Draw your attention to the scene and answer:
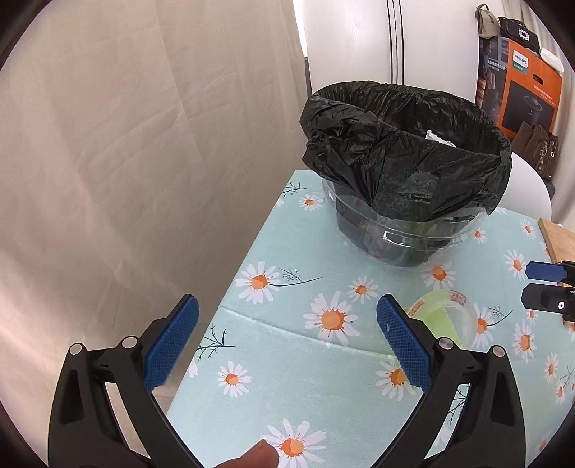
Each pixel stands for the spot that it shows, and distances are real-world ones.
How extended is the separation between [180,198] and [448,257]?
49.7cm

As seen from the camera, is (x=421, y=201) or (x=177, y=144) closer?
(x=421, y=201)

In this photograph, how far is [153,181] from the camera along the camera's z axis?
34.7cm

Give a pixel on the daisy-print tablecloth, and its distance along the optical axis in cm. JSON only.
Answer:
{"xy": [295, 364], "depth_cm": 20.7}

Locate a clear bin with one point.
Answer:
(402, 234)

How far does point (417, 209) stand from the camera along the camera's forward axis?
15.8 centimetres

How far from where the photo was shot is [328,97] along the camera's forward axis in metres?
0.234

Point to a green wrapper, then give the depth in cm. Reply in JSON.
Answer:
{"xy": [446, 317], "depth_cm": 16.4}

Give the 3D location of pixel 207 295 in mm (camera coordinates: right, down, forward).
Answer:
(-214, 165, 554)

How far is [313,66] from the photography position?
0.986 meters

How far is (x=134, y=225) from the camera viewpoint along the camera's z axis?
12.72 inches

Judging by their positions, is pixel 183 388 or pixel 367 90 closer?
pixel 183 388

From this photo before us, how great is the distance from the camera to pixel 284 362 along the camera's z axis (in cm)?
21.0

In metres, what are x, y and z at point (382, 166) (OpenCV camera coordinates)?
(0.072, -0.051, 0.151)

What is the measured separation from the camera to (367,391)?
0.568ft

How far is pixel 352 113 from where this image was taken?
140mm

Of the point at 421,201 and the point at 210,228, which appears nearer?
the point at 421,201

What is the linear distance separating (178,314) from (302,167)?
1099 millimetres

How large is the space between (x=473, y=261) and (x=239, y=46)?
743 millimetres

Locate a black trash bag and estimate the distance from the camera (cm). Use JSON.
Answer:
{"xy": [395, 151], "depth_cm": 13.7}

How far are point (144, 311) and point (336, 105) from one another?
0.458 m
